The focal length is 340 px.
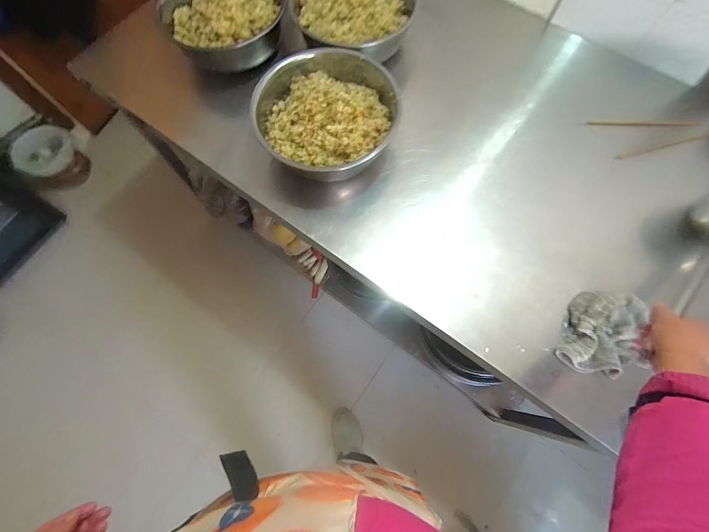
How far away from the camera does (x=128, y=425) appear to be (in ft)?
4.630

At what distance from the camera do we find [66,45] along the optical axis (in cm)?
140.0

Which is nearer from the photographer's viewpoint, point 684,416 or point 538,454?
point 684,416

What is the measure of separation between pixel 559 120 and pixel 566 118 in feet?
0.061

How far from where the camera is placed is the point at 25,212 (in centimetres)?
149.8

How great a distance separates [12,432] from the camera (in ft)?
4.613

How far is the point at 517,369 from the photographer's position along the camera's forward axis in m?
0.581

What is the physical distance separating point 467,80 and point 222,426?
4.823 ft

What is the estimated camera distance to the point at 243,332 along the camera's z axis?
1466mm

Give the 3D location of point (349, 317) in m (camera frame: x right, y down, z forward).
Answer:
(-0.021, 0.211, 1.396)

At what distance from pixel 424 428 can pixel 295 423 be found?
0.497 meters

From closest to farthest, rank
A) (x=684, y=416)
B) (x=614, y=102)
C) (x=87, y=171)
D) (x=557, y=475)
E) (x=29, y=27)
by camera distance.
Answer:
(x=684, y=416) → (x=614, y=102) → (x=557, y=475) → (x=29, y=27) → (x=87, y=171)

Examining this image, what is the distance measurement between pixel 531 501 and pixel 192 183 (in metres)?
1.657

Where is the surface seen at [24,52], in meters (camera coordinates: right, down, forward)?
(-1.344, -0.868, 1.383)

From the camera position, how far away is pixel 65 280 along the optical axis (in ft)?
5.335

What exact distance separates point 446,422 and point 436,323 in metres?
0.822

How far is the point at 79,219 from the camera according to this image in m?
1.602

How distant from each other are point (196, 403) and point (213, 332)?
292mm

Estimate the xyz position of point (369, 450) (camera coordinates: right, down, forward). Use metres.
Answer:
(0.055, 0.691, 1.274)

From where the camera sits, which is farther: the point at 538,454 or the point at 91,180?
the point at 91,180

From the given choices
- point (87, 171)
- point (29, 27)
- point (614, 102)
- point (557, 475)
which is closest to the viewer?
point (614, 102)

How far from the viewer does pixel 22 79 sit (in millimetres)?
1486

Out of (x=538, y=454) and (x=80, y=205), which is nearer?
(x=538, y=454)
